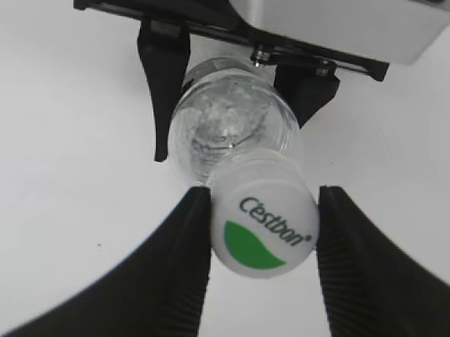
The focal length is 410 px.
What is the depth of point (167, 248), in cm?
8.5
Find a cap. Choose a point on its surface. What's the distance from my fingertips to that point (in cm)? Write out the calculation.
Where the fingertips would meet: pixel (266, 218), depth: about 12.1 cm
Cap: pixel (263, 230), depth: about 11.7 cm
Forward = object depth - fingertip depth = 11.7 - 12.1 = -0.4 cm
Right of the fingertips: about -0.1 cm
Down from the fingertips: about 0.2 cm
Distance = sqrt(forward^2 + right^2 + down^2) = sqrt((-0.4)^2 + (-0.1)^2 + 0.2^2) = 0.5 cm
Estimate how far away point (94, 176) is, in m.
0.29
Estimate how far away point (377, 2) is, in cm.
13.5
